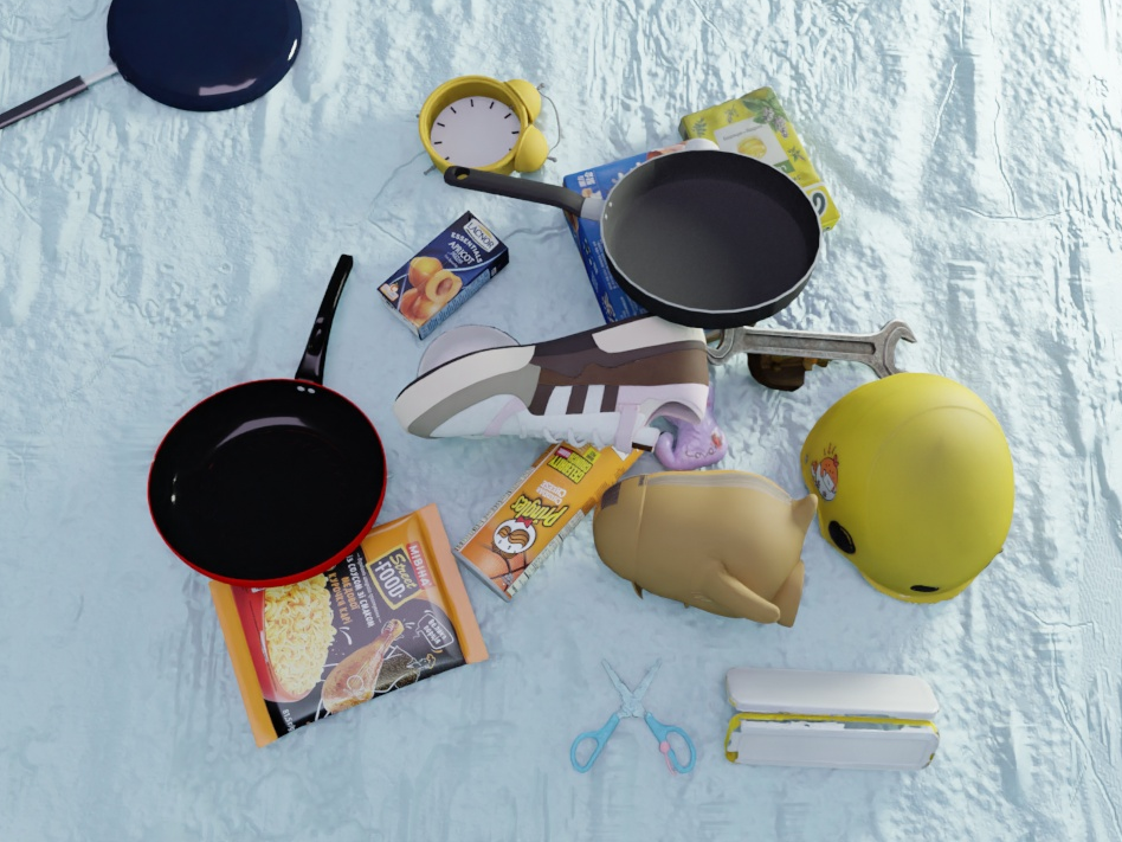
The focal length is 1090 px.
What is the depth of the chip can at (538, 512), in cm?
106.2
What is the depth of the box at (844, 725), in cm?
106.2
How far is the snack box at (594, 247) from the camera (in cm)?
114.2
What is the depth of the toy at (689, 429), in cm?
111.8
